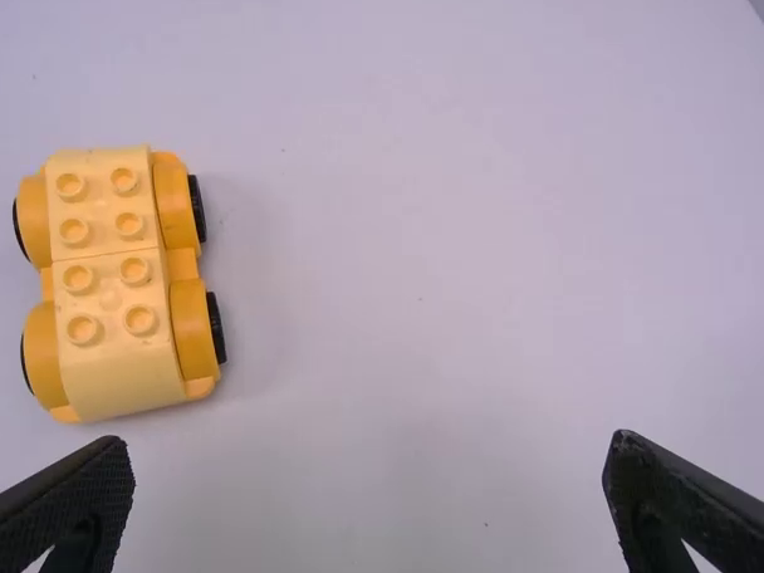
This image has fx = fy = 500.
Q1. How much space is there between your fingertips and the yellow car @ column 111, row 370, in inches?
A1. 3.7 inches

